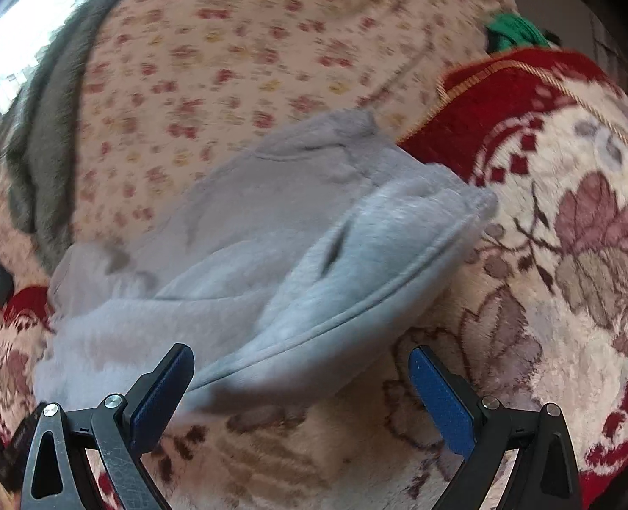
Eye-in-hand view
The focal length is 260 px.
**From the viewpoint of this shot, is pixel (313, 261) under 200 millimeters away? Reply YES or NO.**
YES

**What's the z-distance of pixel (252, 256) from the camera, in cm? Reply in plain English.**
In this image, the depth of pixel (252, 256) is roughly 22.9 centimeters.

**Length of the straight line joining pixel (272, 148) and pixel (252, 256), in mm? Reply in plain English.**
A straight line from pixel (272, 148) to pixel (252, 256) would be 184 millimeters long.

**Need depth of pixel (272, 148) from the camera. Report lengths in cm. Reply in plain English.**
Pixel (272, 148) has a depth from the camera of 33.6 centimeters.

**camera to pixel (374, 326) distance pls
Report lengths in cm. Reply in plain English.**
Relative to the camera, pixel (374, 326) sits at a depth of 11.2 centimeters.

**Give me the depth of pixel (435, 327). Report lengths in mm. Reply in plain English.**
The distance between the lens and pixel (435, 327) is 174 millimeters.

